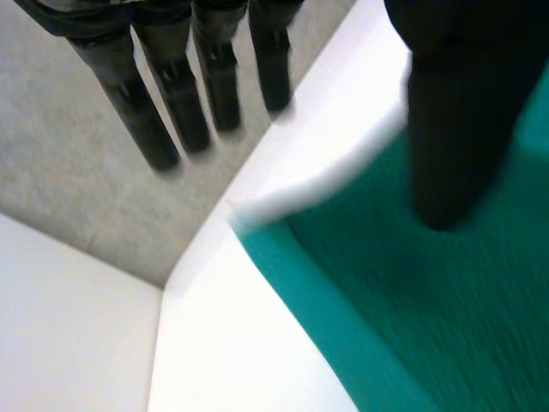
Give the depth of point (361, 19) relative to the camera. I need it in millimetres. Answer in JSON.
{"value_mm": 450}

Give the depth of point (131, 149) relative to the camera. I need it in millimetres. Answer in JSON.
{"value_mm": 518}

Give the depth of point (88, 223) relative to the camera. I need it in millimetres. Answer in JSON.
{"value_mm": 535}

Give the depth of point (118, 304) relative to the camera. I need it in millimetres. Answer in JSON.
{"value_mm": 471}

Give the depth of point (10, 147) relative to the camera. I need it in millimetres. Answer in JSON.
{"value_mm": 480}

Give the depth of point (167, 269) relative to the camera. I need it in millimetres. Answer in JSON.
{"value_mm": 584}

